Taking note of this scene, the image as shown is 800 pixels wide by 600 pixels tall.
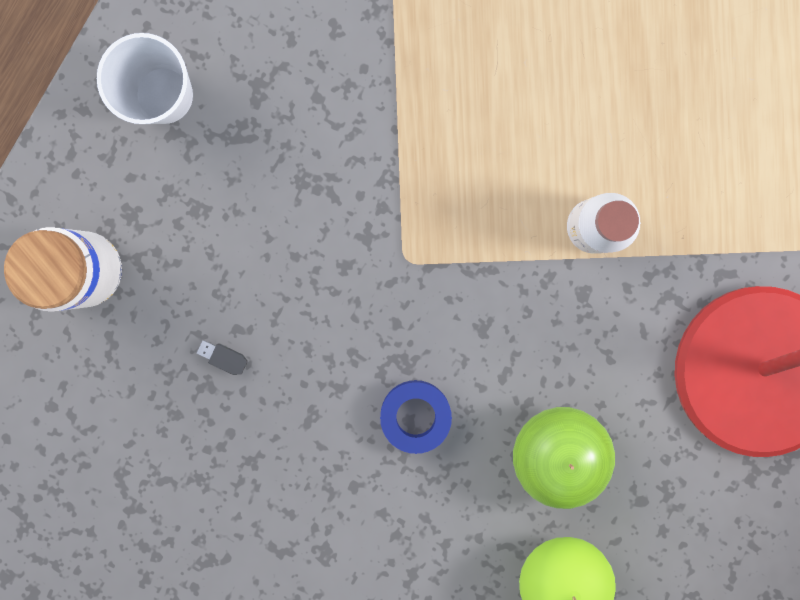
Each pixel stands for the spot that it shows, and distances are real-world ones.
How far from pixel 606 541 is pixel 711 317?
204mm

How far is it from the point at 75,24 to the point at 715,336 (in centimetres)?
109.0

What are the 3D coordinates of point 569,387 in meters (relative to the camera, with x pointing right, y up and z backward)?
(0.140, -0.072, -0.958)

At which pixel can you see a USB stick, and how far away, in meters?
[223,357], 0.947 meters

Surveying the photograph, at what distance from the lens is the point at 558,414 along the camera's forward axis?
90.6 centimetres

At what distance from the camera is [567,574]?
2.935 ft

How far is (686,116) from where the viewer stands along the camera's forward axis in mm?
950

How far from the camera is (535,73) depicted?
948 millimetres

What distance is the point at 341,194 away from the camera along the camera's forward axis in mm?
953

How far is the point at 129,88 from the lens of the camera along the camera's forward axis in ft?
3.045

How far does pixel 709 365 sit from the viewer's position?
939 millimetres

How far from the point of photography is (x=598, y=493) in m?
0.904

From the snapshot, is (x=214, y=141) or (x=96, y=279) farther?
(x=214, y=141)

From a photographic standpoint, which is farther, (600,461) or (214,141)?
(214,141)

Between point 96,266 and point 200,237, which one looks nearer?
point 96,266

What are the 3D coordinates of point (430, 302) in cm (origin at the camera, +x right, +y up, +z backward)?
(2.5, -0.2, -95.6)

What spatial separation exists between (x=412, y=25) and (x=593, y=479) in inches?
15.41

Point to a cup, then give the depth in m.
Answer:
[144, 80], 0.946 m

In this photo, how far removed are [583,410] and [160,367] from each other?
351 millimetres
